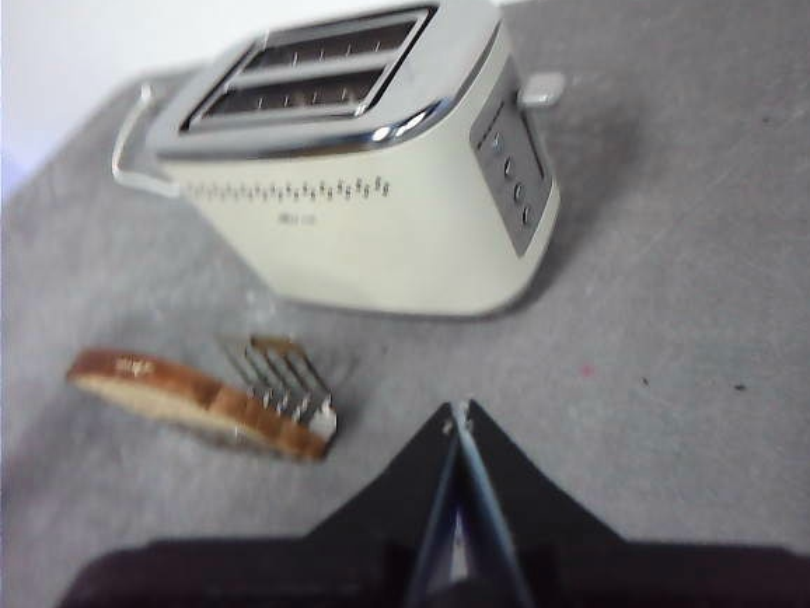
- left-right and up-down from the gripper axis to the toaster at (362, 154): Left by 5.4 centimeters, then up by 1.9 centimeters
- TCP lateral offset to the bread at (154, 388): Left by 16.7 centimeters
